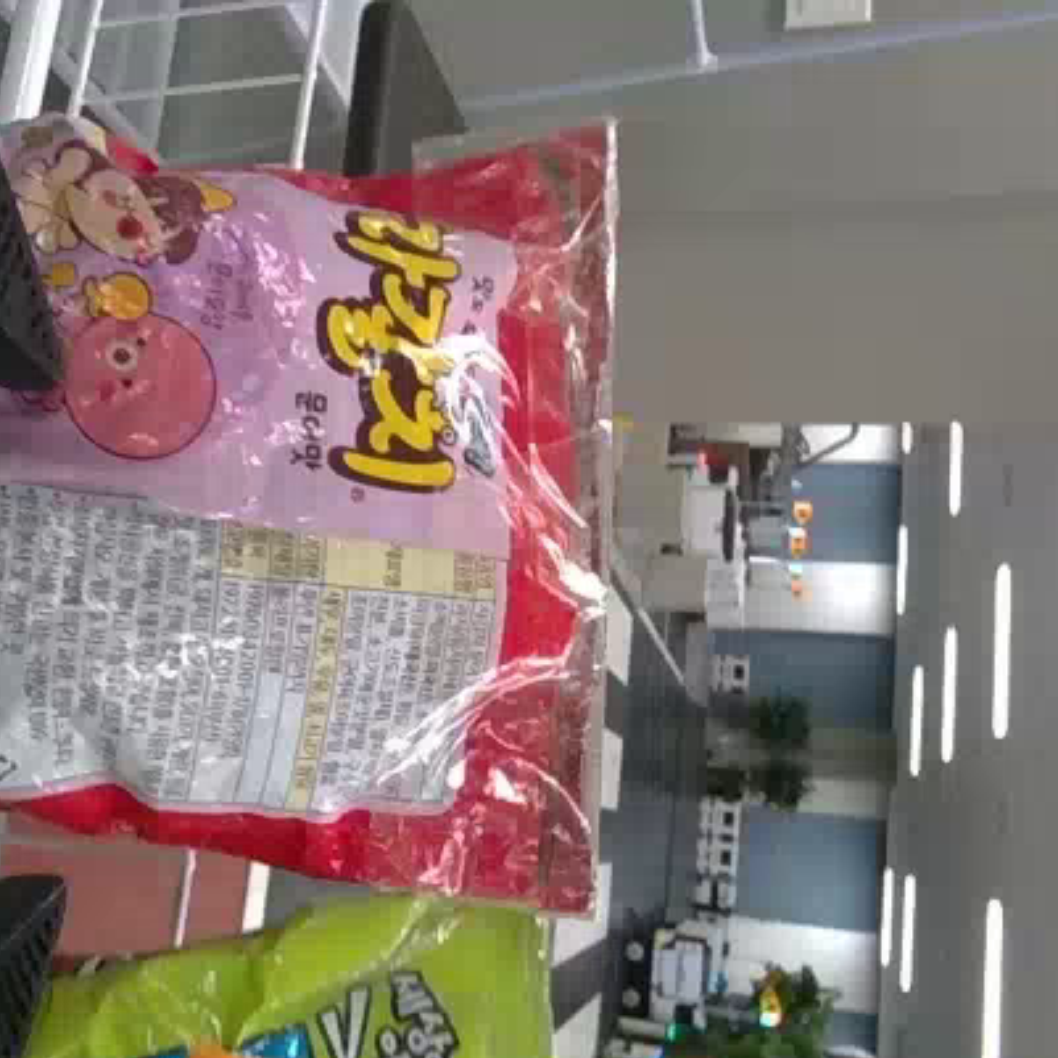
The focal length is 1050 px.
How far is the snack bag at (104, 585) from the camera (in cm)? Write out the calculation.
Physical size ≈ 12.9 cm
Edge pixels: (99, 832), (114, 144)
Size in pixels = √((114 - 99)² + (832 - 144)²) = 688 px
Depth = focal length · physical size / size in pixels = 1050 · 12.9 / 688 = 19.7 cm
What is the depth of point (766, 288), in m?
1.698
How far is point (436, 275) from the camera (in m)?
0.207
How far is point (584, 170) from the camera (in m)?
0.238
